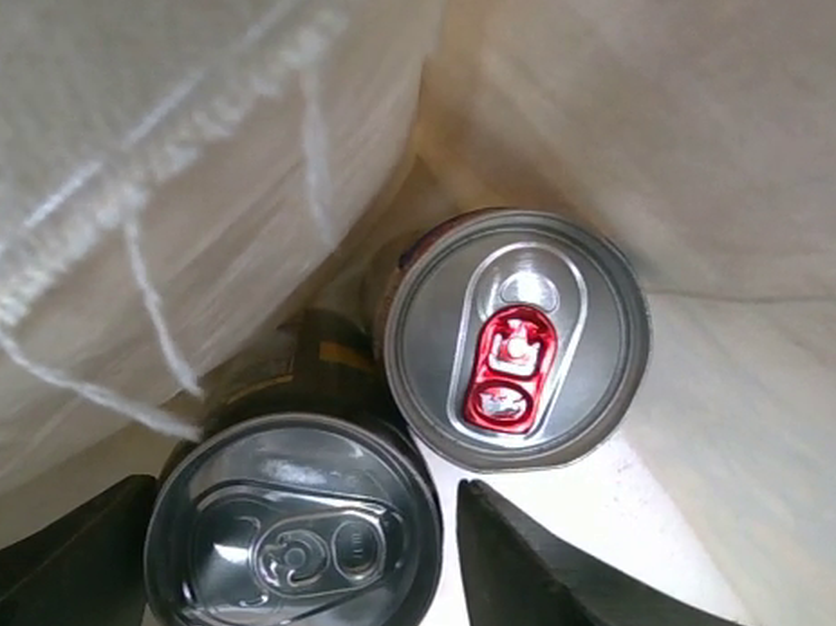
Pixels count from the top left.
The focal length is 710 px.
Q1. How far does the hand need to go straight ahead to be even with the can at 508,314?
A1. approximately 13 millimeters

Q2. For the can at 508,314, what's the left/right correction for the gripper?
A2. 38 millimeters to the right

